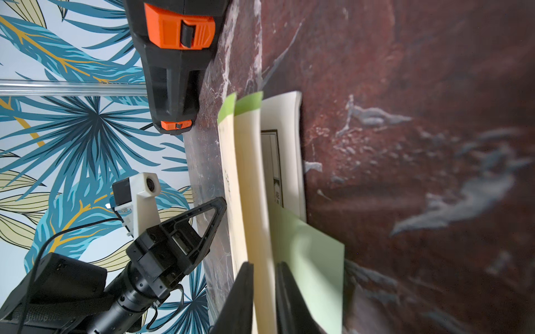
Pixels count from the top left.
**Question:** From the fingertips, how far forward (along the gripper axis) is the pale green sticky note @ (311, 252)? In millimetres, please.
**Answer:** 9 millimetres.

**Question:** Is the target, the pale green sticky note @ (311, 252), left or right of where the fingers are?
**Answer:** Right.

